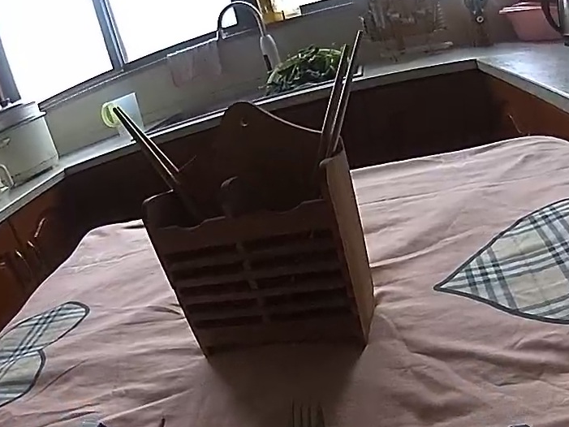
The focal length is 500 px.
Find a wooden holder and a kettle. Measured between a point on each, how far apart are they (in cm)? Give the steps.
Wooden holder: at (261, 275), depth: about 36.2 cm
Kettle: at (568, 0), depth: about 117.4 cm
Gap in the image plane: about 120.2 cm
Depth gap = 117.4 - 36.2 = 81.2 cm
Total distance = sqrt(gap in the image plane^2 + depth gap^2) = sqrt(120.2^2 + 81.2^2) = 145.1 cm
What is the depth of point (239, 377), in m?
0.38
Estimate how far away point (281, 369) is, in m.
0.37
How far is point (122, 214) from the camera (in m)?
1.68
